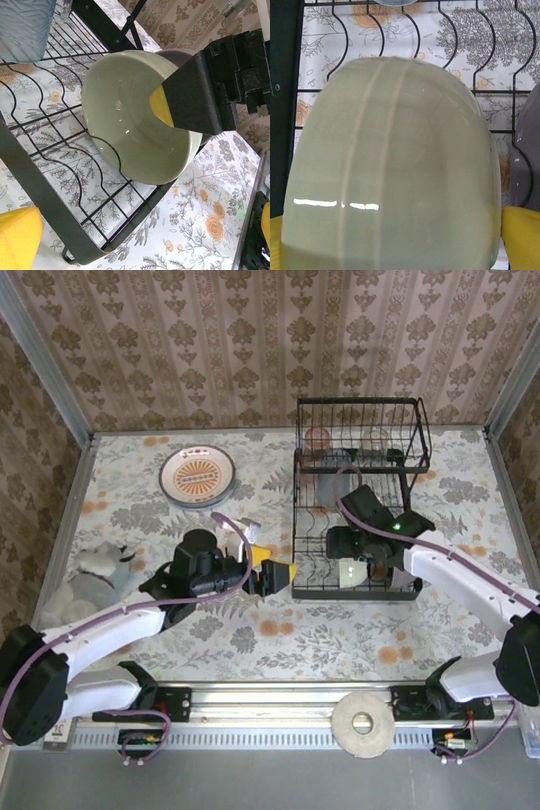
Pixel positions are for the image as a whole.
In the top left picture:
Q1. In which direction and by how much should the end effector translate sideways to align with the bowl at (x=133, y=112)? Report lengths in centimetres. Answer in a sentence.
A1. The lateral offset of the bowl at (x=133, y=112) from the gripper fingertips is 1.9cm left.

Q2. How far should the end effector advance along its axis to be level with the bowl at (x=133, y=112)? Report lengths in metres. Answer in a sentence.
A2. In the gripper's forward direction, the gap from the tips to the bowl at (x=133, y=112) measures 0.199m.

